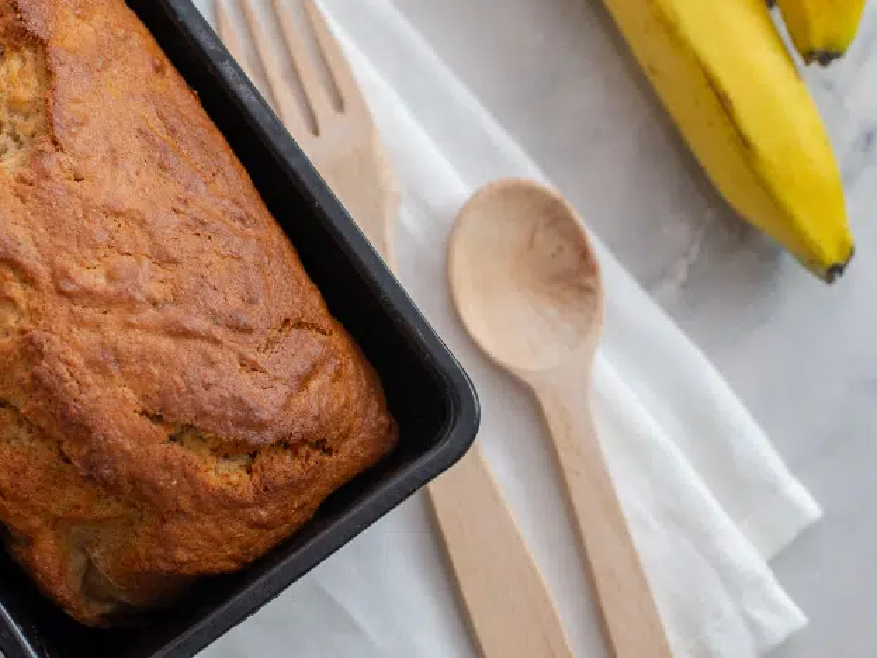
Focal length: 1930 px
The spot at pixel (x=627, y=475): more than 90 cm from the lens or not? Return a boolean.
False
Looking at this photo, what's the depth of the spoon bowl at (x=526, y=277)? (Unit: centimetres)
It's roughly 42.2 cm from the lens.
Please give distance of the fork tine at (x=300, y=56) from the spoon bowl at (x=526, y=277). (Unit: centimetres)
Straight line: 6.9 cm.
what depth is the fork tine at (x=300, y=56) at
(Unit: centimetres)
It's roughly 41.9 cm from the lens.
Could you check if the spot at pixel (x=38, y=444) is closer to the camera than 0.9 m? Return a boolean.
True
